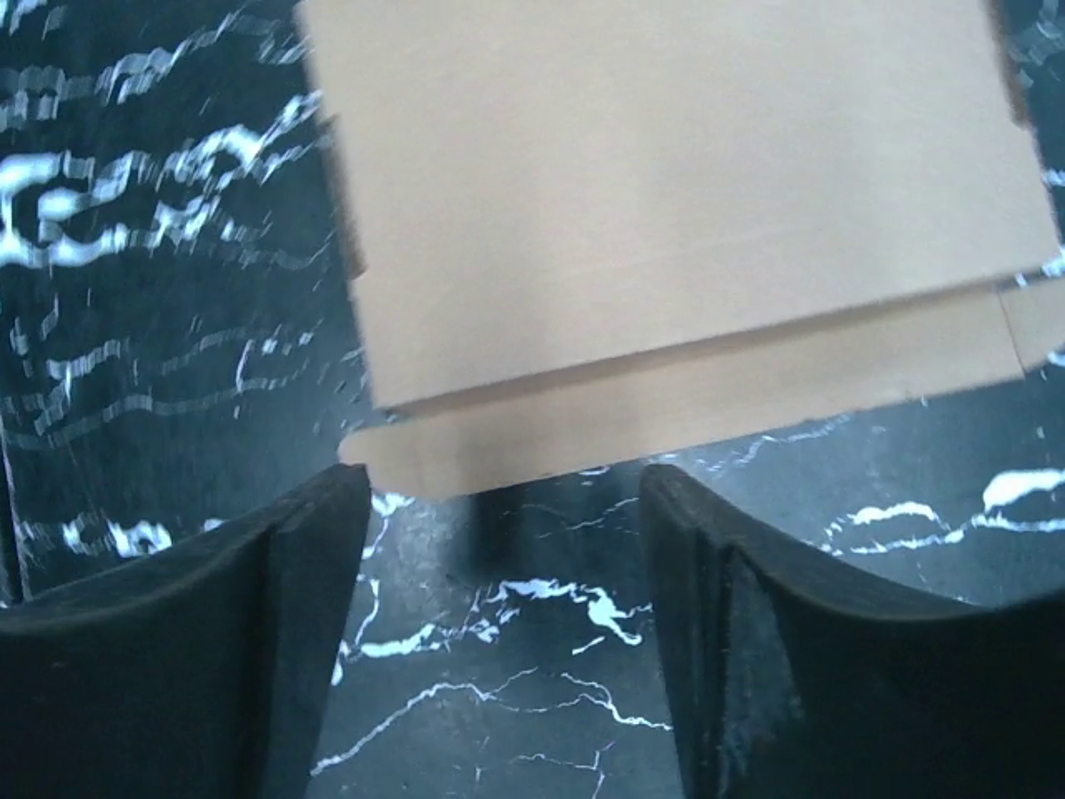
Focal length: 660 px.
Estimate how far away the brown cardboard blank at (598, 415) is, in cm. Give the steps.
Real size ≈ 21.5 cm
Edges: (369, 464), (1007, 328)
Size in pixels = sqrt((1007 - 369)^2 + (464 - 328)^2) = 652 px
Distance from the camera = focal length * real size / size in pixels = 660 * 21.5 / 652 = 21.8 cm
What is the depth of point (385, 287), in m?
0.192
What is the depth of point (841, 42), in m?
0.187
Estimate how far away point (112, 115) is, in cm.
23.6
